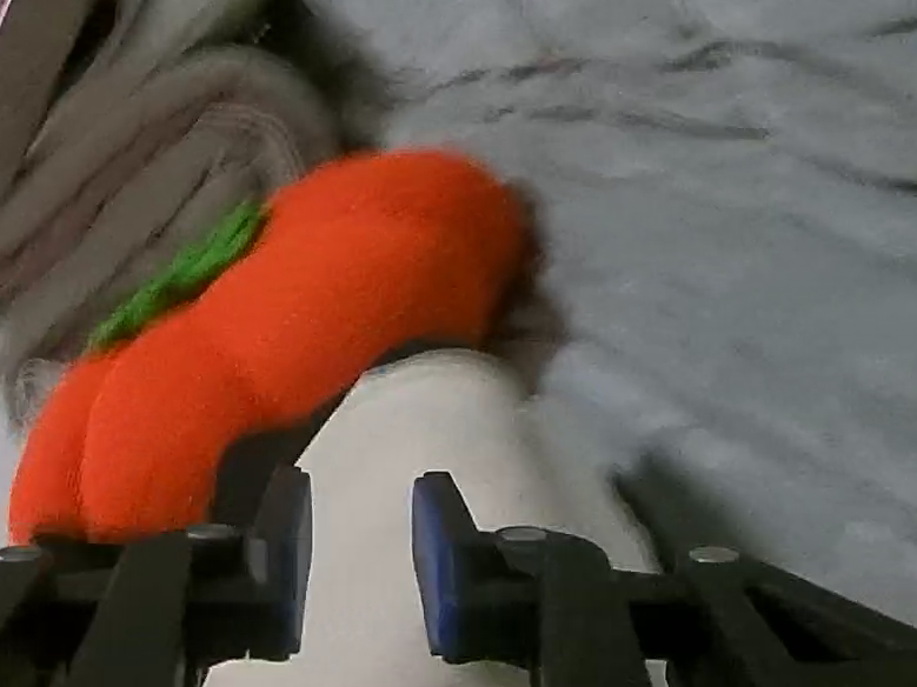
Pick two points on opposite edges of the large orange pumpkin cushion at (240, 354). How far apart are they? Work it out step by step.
Actual size ≈ 35.0 cm
Opposite edges: (10, 499), (505, 188)
Size in pixels = √((505 − 10)² + (499 − 188)²) = 585 px
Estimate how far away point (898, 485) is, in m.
0.225
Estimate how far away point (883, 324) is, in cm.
24.1
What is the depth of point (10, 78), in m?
0.786
